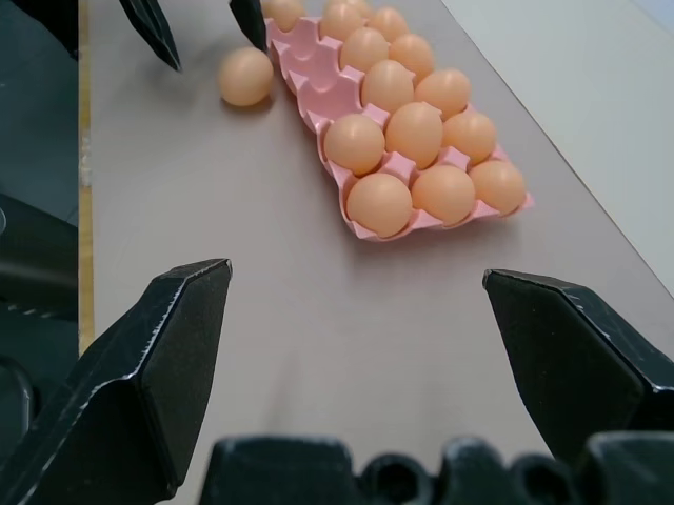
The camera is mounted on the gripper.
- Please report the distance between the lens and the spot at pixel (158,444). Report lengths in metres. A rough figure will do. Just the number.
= 0.06
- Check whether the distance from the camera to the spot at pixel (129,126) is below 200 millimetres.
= no
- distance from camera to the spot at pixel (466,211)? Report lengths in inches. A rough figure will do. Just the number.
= 10
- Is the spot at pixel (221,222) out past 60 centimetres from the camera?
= no
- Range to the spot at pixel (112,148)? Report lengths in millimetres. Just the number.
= 274
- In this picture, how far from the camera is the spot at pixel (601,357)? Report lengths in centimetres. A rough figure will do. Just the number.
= 6
